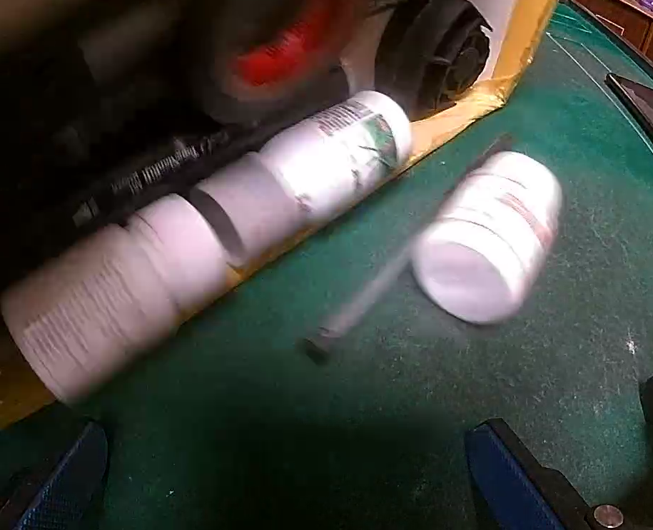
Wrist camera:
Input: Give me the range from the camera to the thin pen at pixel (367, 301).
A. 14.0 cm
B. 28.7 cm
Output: A
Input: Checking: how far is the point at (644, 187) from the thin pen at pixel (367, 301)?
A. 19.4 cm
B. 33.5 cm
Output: A
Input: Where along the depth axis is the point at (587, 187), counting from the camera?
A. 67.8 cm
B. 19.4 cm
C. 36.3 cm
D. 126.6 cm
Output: B
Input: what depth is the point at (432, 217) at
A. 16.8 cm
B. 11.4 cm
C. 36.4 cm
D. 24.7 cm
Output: A
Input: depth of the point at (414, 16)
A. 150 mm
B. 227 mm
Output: A
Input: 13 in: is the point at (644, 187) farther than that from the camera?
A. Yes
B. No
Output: B
